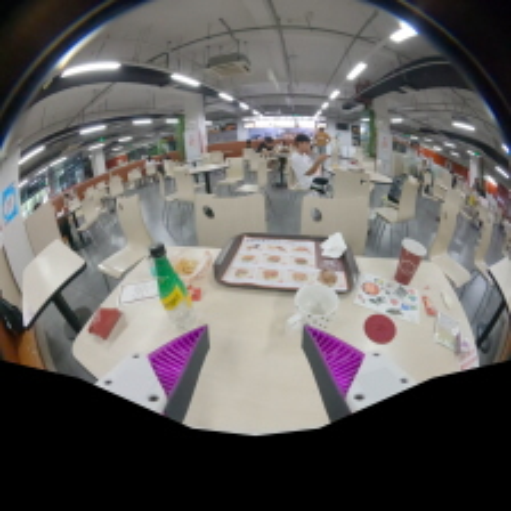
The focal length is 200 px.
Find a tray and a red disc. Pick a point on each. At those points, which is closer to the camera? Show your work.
Tray: at (284, 261), depth ≈ 64.1 cm
Red disc: at (379, 329), depth ≈ 38.7 cm
Compare the depths: 38.7 < 64.1
Closer to the camera: red disc
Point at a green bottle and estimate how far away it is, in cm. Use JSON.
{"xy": [165, 279], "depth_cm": 35.0}
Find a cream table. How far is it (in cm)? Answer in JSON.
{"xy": [256, 320], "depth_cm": 45.6}
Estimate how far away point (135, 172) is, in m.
5.08
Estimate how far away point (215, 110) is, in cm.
603.7
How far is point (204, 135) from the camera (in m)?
6.10
